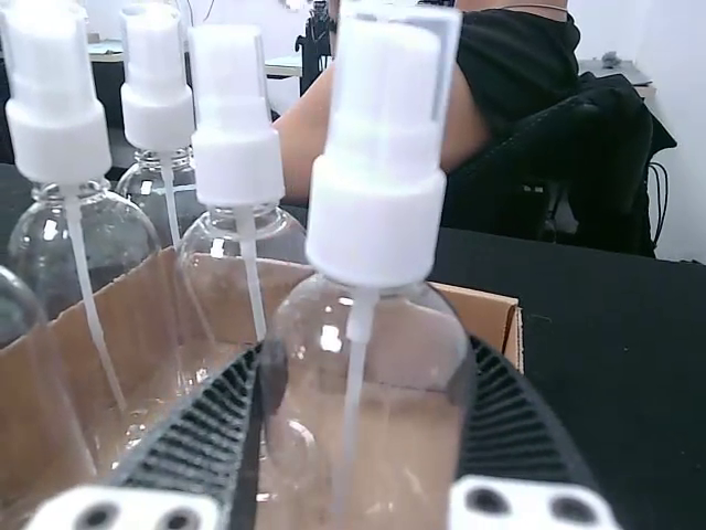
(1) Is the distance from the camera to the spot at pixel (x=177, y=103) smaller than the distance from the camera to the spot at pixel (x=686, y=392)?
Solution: yes
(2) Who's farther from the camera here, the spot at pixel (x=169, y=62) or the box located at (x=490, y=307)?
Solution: the box located at (x=490, y=307)
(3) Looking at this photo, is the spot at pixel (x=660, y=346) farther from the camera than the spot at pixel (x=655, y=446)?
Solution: yes
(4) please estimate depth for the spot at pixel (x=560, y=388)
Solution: 22.1 centimetres
